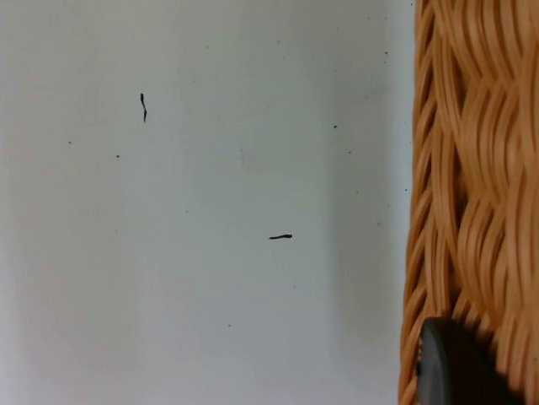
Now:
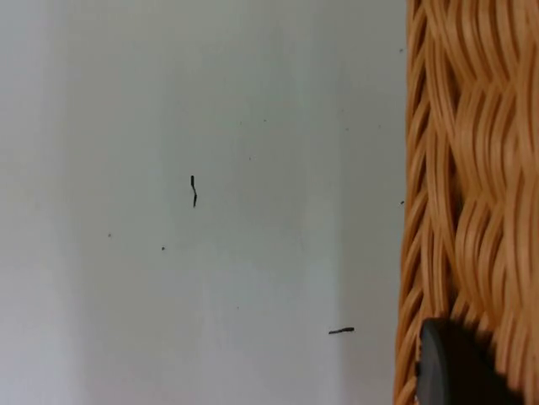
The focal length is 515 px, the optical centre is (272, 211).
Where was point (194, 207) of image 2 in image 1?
[143, 122]
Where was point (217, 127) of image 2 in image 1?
[162, 50]
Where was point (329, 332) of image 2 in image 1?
[270, 238]
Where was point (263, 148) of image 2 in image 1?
[205, 70]
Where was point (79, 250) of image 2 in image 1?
[40, 155]
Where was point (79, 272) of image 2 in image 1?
[41, 174]
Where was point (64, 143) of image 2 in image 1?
[23, 60]
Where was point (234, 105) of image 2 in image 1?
[177, 30]
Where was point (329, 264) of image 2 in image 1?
[269, 178]
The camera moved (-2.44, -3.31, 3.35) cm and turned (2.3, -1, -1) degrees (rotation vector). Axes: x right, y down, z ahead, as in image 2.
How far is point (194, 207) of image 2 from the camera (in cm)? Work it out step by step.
Match in image 1: (143, 122)
Lens distortion: small
With the camera's turn undone = (143, 122) rotated by (-2.3, 1, 1) degrees = (155, 141)
Shift in y = 141 - 207 = -66 px
Pixels from centre = 141 - 211 = -70 px
Depth = (focal length · move down - pixels from centre · move ahead) / shift = (515 · (-3.31) - (-70) · 3.35) / (-66) = (-1704.65 - (-234.5)) / (-66) = -1470.15 / (-66) = 22.3 cm
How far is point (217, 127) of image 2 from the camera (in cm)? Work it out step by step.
Match in image 1: (162, 50)
Lens distortion: small
With the camera's turn undone = (162, 50) rotated by (-2.3, 1, 1) degrees = (175, 71)
Shift in y = 71 - 127 = -56 px
Pixels from centre = 71 - 211 = -140 px
Depth = (focal length · move down - pixels from centre · move ahead) / shift = (515 · (-3.31) - (-140) · 3.35) / (-56) = (-1704.65 - (-469)) / (-56) = -1235.65 / (-56) = 22.1 cm
